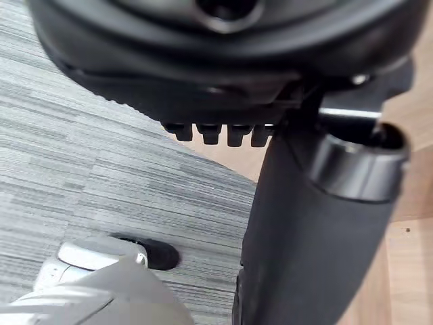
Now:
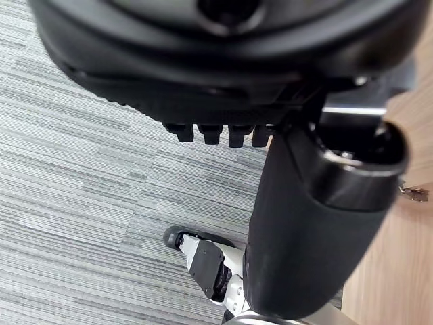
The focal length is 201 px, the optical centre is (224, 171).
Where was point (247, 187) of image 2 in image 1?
[190, 193]
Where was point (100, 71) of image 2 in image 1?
on the gripper
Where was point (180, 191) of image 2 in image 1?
[121, 199]
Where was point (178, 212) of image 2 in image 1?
[119, 221]
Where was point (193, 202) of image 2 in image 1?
[135, 210]
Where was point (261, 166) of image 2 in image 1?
[204, 172]
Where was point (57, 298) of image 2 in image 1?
out of view
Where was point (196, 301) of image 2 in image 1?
hidden
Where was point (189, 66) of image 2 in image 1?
on the gripper
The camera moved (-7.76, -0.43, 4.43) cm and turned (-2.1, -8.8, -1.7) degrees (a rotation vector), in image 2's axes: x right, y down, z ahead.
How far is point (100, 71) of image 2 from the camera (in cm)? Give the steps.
Match in image 1: it moves with the camera, so can't triangulate
Depth by eye ~ 4.3 cm
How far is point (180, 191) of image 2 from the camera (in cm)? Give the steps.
Match in image 1: (121, 199)
Lens distortion: small
Without the rotation = (121, 199) rotated by (2.1, 8.8, 1.7) degrees = (157, 188)
Parallax in x = 157 - 180 = -23 px
Pixels from centre = 157 - 224 = -67 px
Depth = (focal length * move right - pixels from centre * move ahead) / parallax = (201 * (-7.76) - (-67) * 4.43) / (-23) = (-1559.76 - (-296.81)) / (-23) = -1262.95 / (-23) = 54.9 cm
